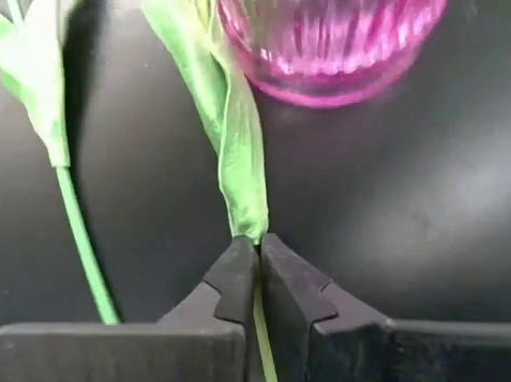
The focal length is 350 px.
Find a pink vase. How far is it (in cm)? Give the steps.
Location: (324, 60)
Endpoints: (236, 54), (417, 54)
Size in the image = 417 − 236 = 181 px
Real size ≈ 5.1 cm
Depth = focal length × real size ÷ size in the image = 350 × 5.1 ÷ 181 = 9.9 cm
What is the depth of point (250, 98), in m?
0.10
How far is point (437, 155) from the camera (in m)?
0.09
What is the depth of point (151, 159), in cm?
11.1
